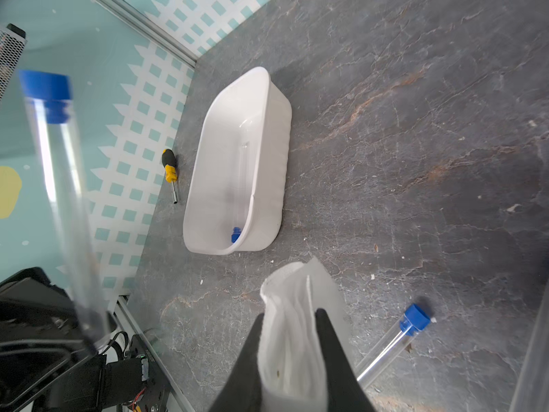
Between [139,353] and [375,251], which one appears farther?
[139,353]

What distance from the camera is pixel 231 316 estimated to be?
1.114 feet

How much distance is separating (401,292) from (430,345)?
0.039 meters

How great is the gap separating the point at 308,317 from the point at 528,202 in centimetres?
18.0

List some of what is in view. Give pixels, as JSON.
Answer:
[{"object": "folded white cloth", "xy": [292, 292]}]

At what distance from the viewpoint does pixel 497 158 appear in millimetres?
165

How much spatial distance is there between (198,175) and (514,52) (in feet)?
1.281

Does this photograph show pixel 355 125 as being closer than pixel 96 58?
Yes

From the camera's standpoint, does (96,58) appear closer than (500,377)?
No

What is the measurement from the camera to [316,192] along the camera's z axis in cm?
28.1

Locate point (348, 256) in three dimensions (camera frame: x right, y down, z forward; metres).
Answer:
(0.077, 0.048, 0.234)

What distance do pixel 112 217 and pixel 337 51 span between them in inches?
27.71

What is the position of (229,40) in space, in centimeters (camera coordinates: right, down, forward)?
(-11.4, -40.0, 59.4)

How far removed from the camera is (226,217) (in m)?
0.399

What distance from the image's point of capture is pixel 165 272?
1.741ft

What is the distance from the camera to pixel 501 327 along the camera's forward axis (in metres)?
0.147

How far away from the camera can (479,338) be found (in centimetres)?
15.3

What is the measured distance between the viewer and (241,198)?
38.7 centimetres
